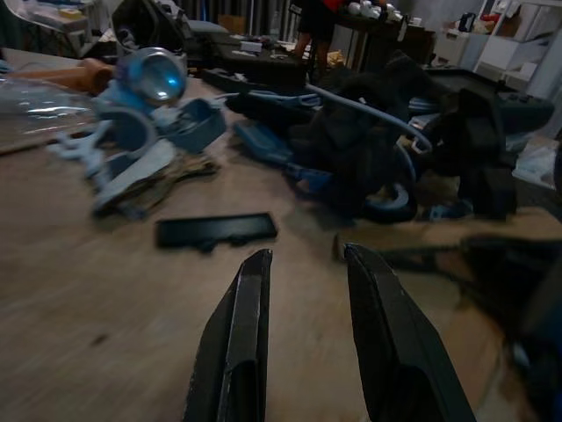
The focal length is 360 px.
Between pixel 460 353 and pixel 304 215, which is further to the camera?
pixel 304 215

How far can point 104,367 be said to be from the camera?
0.147m

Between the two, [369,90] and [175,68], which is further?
[175,68]

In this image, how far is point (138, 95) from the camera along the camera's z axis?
373 millimetres

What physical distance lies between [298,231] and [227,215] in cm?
5.1

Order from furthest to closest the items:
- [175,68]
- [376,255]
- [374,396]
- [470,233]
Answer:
[175,68] > [470,233] > [376,255] > [374,396]

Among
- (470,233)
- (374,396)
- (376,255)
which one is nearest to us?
(374,396)

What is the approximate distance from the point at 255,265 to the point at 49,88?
0.389 metres

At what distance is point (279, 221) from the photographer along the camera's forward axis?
264 mm

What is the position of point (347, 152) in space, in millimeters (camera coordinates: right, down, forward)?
(47, -39, 258)

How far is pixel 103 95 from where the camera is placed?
385 mm

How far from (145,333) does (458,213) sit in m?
0.221

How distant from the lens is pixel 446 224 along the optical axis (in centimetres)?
24.3

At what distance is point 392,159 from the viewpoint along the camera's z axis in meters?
0.255

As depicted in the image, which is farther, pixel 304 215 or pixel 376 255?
pixel 304 215

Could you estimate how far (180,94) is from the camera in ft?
1.284

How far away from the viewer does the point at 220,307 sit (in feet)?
0.263

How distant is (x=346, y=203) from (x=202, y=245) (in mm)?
111

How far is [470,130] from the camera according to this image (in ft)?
0.863

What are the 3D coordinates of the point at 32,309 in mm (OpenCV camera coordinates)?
(-116, 48, 167)

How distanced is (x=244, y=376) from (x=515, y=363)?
0.174m

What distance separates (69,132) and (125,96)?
66 millimetres

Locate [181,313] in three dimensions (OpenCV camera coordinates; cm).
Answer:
(-5.0, 5.3, 17.7)
